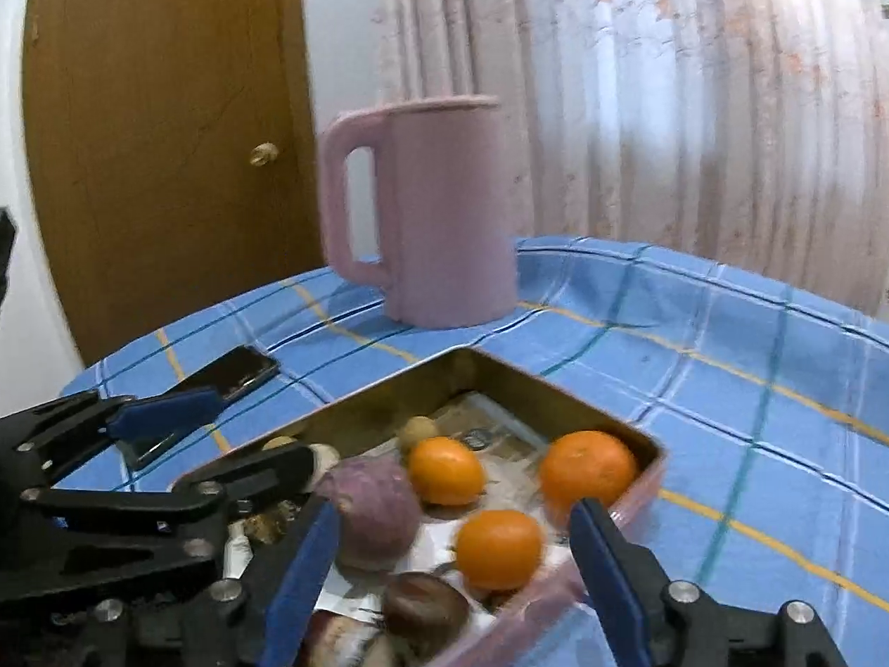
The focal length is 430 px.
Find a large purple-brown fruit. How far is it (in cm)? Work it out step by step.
Pixel: (374, 498)
Opposite edges: (356, 457), (389, 569)
Size in the image = sqrt((389 - 356)**2 + (569 - 457)**2) = 117 px
True size ~ 5.0 cm
Depth = focal length * true size / size in the image = 430 * 5.0 / 117 = 18.4 cm
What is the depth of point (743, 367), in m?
0.295
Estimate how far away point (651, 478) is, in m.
0.164
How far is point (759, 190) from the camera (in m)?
1.009
